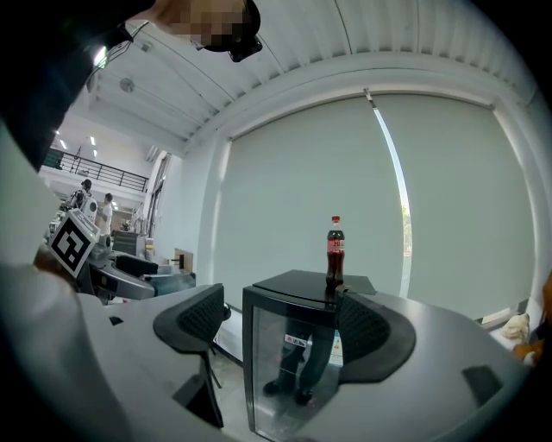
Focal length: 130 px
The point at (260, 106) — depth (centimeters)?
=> 113.6
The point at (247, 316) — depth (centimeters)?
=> 33.0
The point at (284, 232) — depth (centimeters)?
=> 98.6
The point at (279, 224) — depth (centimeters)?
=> 101.8
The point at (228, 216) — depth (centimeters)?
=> 133.5
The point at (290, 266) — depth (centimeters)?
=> 92.5
